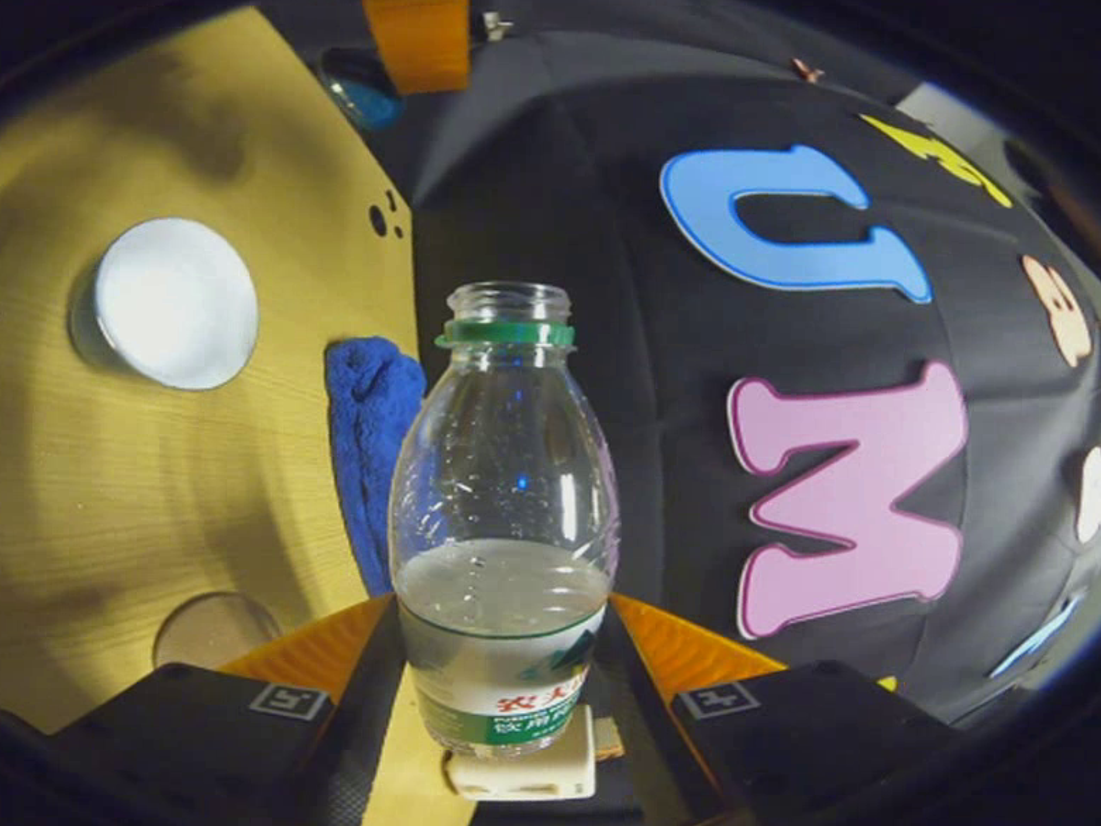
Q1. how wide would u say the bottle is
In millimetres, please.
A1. The span of the bottle from edge to edge is 61 mm.

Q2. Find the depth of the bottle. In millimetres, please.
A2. Measured from the camera, the bottle is 101 mm away.

